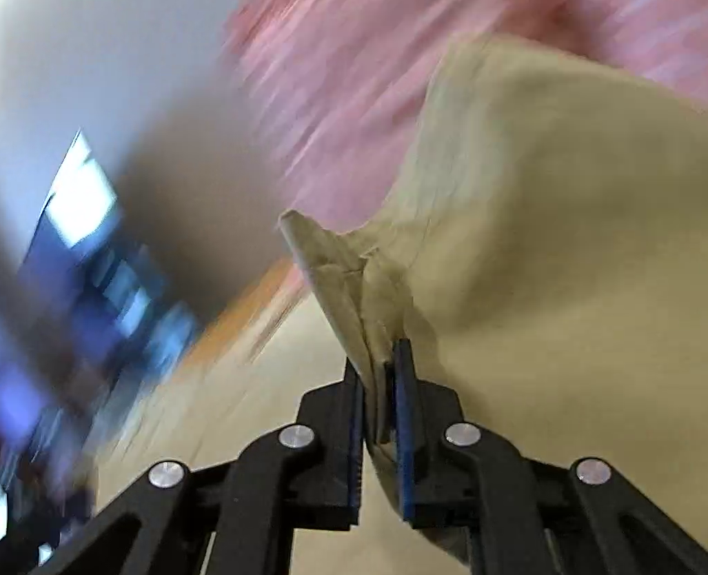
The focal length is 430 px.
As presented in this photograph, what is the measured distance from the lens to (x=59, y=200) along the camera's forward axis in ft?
3.714

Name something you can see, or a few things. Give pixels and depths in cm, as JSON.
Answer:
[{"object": "pants", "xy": [623, 283], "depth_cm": 12.1}]

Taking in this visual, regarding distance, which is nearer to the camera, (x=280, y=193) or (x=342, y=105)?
(x=342, y=105)

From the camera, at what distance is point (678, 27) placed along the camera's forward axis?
23.4 centimetres

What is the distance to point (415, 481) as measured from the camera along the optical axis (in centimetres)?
6.9

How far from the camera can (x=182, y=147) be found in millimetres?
872

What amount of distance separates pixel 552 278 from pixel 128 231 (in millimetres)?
1267

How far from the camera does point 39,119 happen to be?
1.156 meters

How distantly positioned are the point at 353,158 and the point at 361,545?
0.444m

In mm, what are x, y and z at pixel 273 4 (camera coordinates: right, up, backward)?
(-137, 445, -557)

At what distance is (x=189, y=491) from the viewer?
6.6 cm

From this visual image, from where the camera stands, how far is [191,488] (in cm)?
6.8

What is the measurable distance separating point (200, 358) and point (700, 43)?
716 mm

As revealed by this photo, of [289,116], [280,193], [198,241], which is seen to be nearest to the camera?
[289,116]

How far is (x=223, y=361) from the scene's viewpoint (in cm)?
52.1

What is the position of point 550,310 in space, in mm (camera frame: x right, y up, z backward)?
(64, -8, -128)

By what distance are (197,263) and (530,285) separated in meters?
1.072

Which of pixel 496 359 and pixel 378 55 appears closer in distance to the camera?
pixel 496 359
